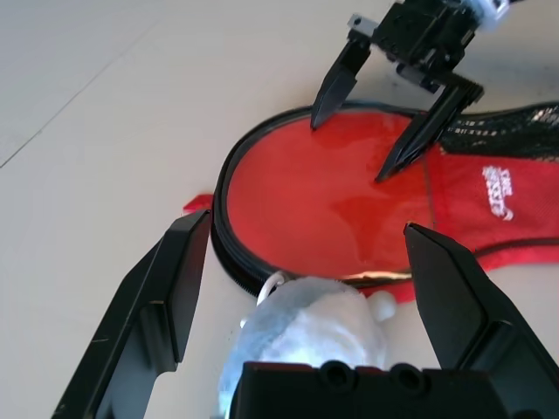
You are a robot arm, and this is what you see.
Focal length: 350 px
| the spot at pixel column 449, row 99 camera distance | 8.7 in |
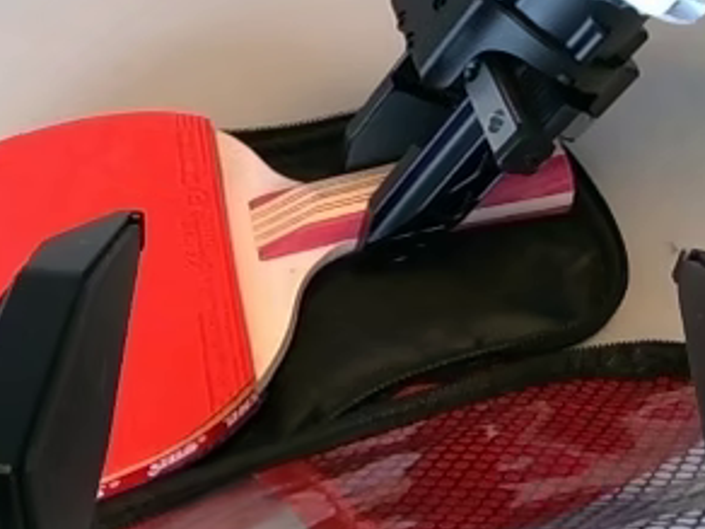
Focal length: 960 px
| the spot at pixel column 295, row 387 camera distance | 11.2 in |
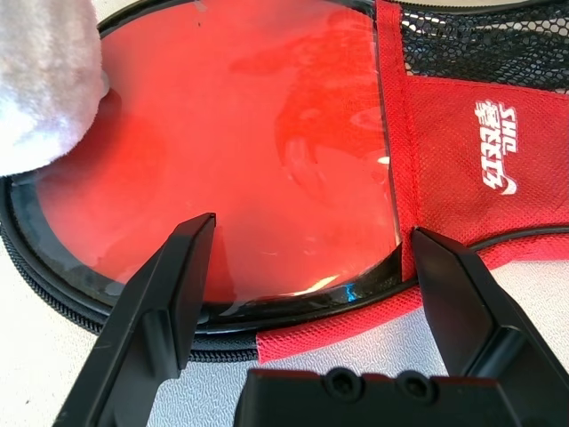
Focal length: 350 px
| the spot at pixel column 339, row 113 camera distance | 6.4 in |
